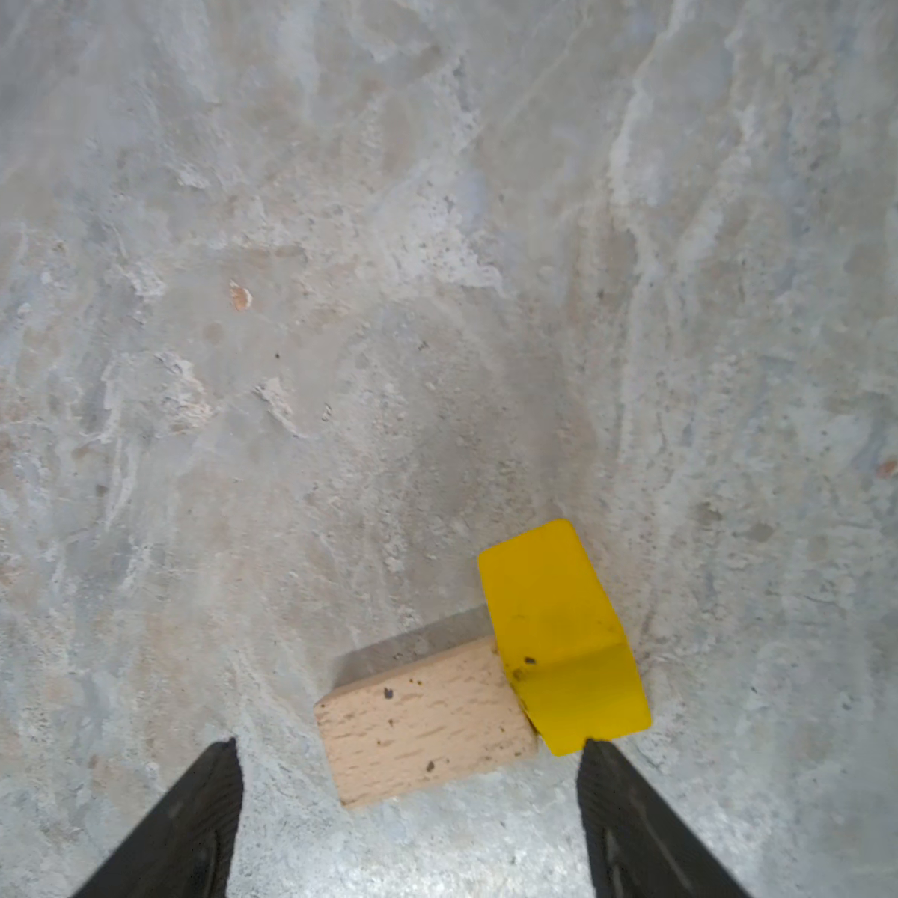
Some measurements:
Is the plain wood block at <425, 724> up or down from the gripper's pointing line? To aim directly at the plain wood block at <425, 724>, the end effector must shift, in its own frame, down.
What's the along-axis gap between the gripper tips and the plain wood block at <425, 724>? The plain wood block at <425, 724>: 4 centimeters.
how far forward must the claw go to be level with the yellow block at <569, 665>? 3 centimeters in the pointing direction.
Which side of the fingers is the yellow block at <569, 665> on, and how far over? 4 centimeters right to line up with the yellow block at <569, 665>.
